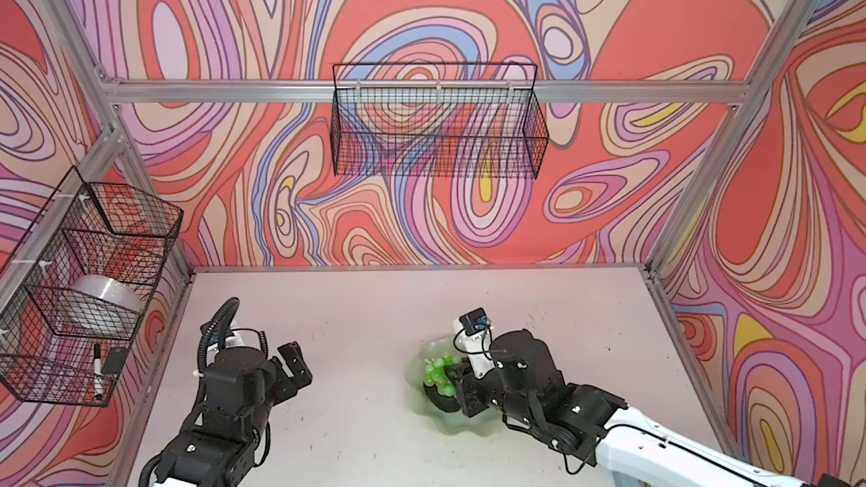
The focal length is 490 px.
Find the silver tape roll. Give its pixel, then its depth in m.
(120, 300), 0.747 m
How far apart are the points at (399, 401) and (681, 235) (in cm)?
79.3
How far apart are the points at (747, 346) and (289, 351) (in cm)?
87.9
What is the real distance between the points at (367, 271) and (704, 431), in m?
0.83
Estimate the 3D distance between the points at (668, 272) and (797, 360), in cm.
45.2
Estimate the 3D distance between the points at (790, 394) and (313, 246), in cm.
101.0
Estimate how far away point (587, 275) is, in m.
1.27
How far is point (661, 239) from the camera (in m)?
1.25
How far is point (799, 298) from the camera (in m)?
0.83
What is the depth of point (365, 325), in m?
1.14
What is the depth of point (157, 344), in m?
1.14
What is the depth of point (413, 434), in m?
0.92
